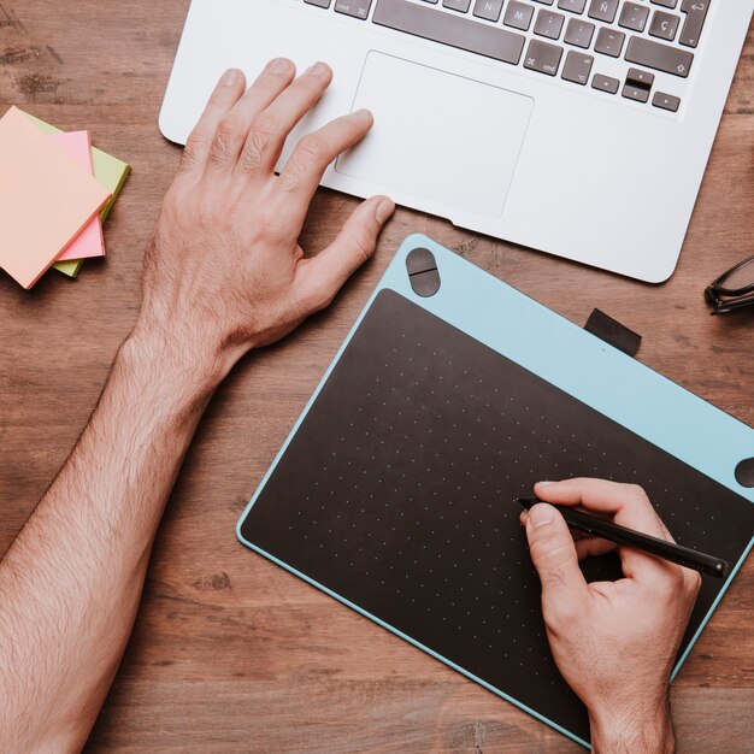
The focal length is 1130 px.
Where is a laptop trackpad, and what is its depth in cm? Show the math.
Pixel: (439, 134)
Endpoints: (354, 105), (513, 163)
Span in the image = sqrt((513 - 354)^2 + (163 - 105)^2) = 169 px
Physical span ≈ 10.2 cm
Depth = focal length * physical span / span in the image = 1130 * 10.2 / 169 = 68.2 cm
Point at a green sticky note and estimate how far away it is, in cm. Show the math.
Pixel: (104, 175)
Endpoints: (75, 276), (94, 147)
Span in the image = sqrt((94 - 75)^2 + (276 - 147)^2) = 130 px
Physical span ≈ 8.0 cm
Depth = focal length * physical span / span in the image = 1130 * 8.0 / 130 = 69.5 cm
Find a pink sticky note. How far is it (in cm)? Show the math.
Pixel: (95, 227)
Endpoints: (75, 131), (87, 258)
Span in the image = sqrt((87 - 75)^2 + (258 - 131)^2) = 128 px
Physical span ≈ 7.8 cm
Depth = focal length * physical span / span in the image = 1130 * 7.8 / 128 = 68.9 cm
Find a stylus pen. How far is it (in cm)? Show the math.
Pixel: (638, 541)
Endpoints: (518, 500), (728, 572)
Span in the image = sqrt((728 - 518)^2 + (572 - 500)^2) = 222 px
Physical span ≈ 12.1 cm
Depth = focal length * physical span / span in the image = 1130 * 12.1 / 222 = 61.6 cm
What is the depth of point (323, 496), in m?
0.682
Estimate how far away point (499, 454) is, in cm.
68.5
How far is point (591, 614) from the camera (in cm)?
64.2
